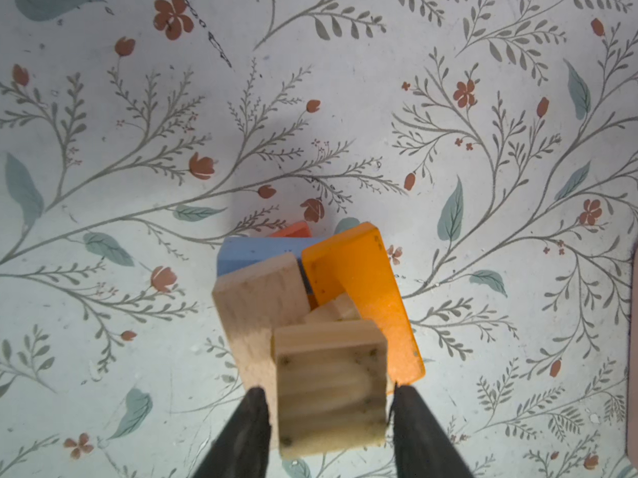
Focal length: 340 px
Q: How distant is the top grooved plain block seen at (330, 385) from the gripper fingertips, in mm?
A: 10
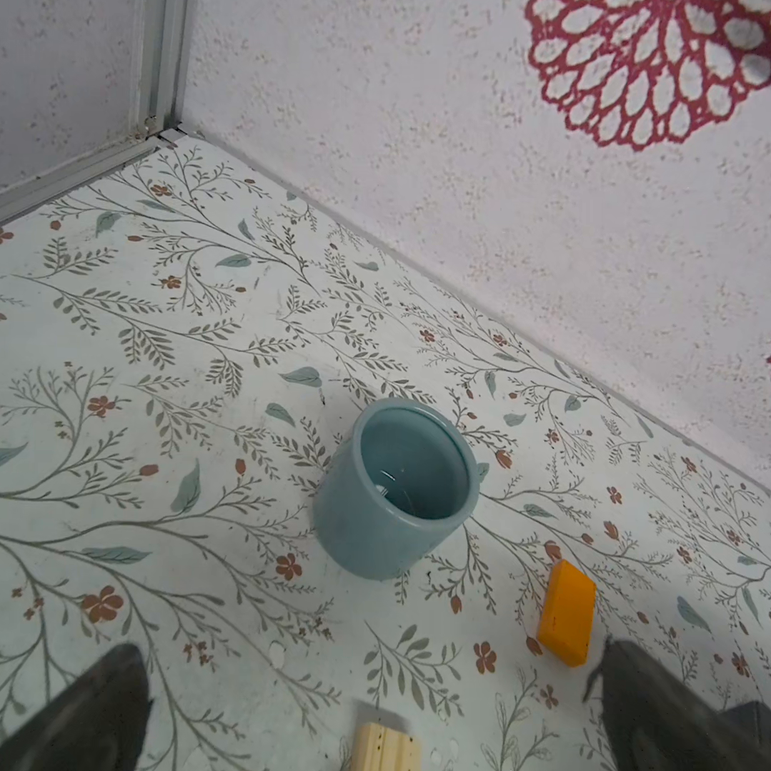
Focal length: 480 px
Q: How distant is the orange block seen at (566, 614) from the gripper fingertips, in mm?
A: 263
